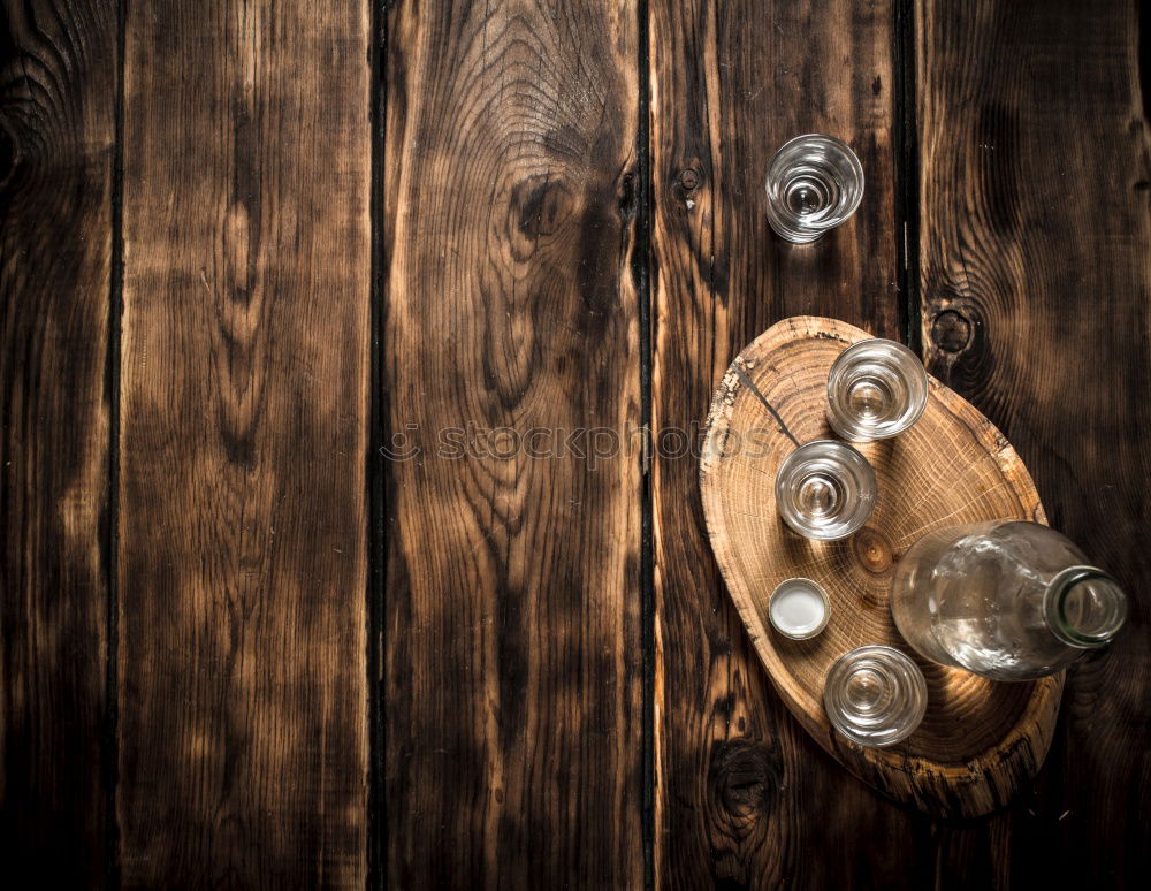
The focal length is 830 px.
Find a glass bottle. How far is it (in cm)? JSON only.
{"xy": [1004, 599], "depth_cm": 34.5}
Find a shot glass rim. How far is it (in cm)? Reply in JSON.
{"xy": [915, 684], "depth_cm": 37.4}
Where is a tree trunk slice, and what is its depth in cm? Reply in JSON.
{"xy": [862, 565], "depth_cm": 38.8}
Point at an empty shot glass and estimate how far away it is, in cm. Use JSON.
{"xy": [813, 187], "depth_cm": 41.9}
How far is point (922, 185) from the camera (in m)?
0.424
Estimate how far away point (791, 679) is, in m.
0.386
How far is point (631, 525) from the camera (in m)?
0.416
